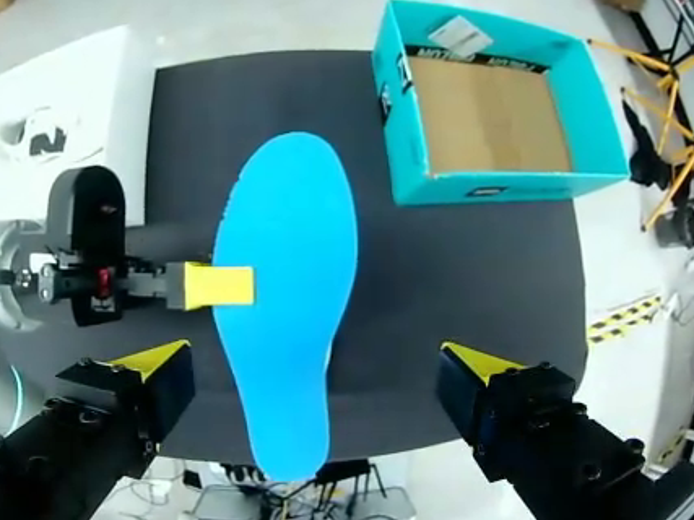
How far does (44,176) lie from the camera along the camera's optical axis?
458 mm

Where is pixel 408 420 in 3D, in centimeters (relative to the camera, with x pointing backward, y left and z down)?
(-51.8, -10.5, 26.4)

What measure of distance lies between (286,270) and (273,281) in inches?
0.41

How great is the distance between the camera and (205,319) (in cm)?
49.1

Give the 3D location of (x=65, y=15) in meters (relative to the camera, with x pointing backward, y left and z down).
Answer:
(-1.214, 1.796, -1.542)

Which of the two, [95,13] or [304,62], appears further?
[95,13]

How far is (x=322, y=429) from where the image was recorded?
9.31 inches

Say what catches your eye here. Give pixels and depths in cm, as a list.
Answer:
- white box (103, 72): 40.3 cm
- paper tag (460, 34): 47.4 cm

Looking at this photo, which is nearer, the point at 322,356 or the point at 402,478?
the point at 322,356

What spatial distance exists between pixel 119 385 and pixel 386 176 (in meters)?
0.513

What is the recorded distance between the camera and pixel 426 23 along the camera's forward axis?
17.68 inches

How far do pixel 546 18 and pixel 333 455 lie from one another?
248.9 cm

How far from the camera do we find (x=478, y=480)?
128.2 centimetres

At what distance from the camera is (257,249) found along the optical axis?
0.204 meters

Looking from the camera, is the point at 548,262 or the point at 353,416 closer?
the point at 353,416

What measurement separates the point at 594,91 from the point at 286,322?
65.4cm

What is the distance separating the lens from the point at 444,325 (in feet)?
1.749

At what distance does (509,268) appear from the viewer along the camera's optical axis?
1.813 ft
